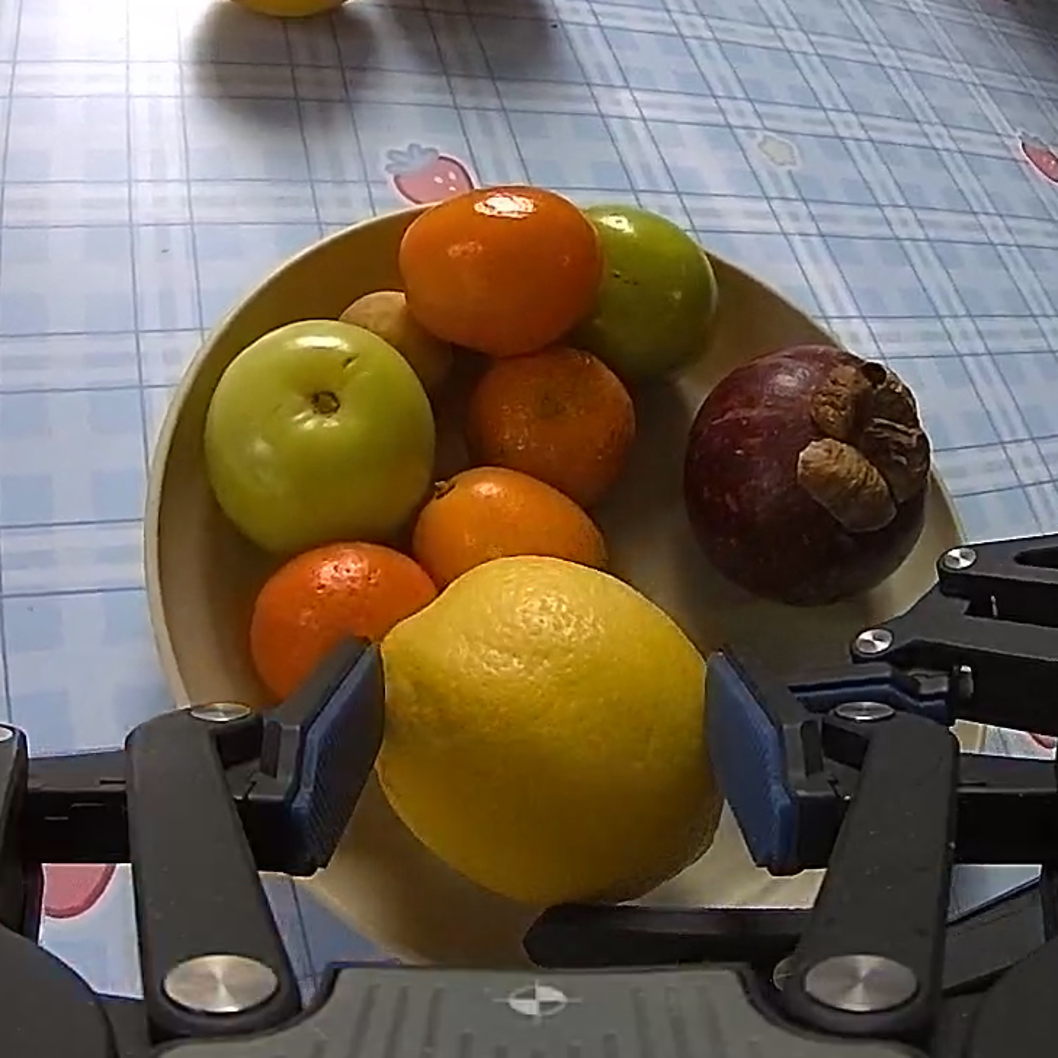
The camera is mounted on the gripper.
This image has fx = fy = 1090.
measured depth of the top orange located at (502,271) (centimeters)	23.3
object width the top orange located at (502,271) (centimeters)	4.3
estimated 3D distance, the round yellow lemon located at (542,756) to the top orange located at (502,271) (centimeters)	11.6
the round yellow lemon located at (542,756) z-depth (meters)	0.147
